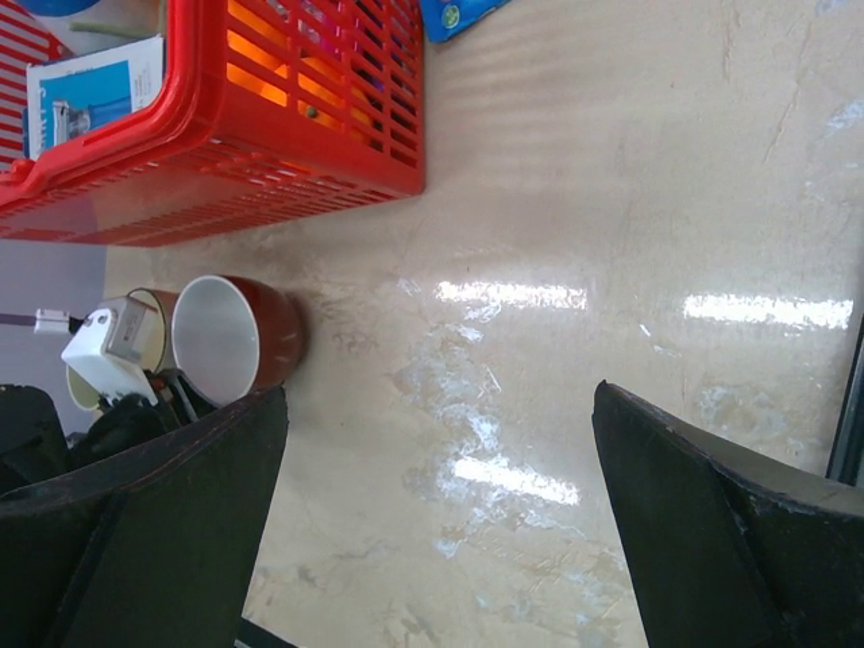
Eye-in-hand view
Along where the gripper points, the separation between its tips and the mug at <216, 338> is 233 mm.
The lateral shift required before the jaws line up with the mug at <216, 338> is 212 mm to the left.
